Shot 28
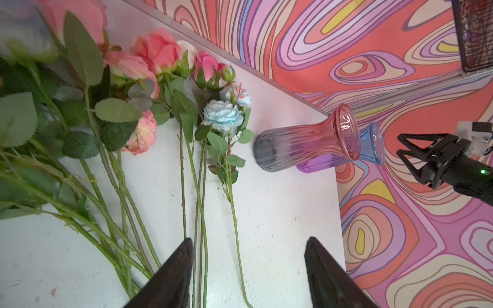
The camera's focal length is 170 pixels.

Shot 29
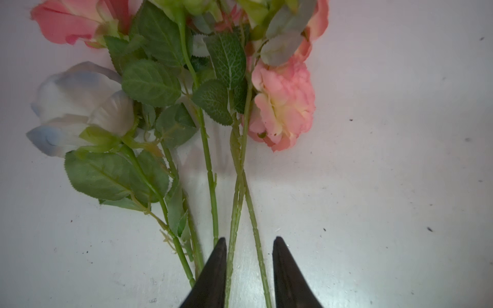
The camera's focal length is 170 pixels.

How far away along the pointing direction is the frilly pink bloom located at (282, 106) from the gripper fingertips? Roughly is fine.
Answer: 5 centimeters
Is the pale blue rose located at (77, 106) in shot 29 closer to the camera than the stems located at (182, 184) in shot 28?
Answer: yes
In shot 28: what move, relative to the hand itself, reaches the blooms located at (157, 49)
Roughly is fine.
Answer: left by 13 centimeters / up by 10 centimeters / forward by 24 centimeters
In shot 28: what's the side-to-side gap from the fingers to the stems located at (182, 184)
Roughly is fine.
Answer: left by 11 centimeters
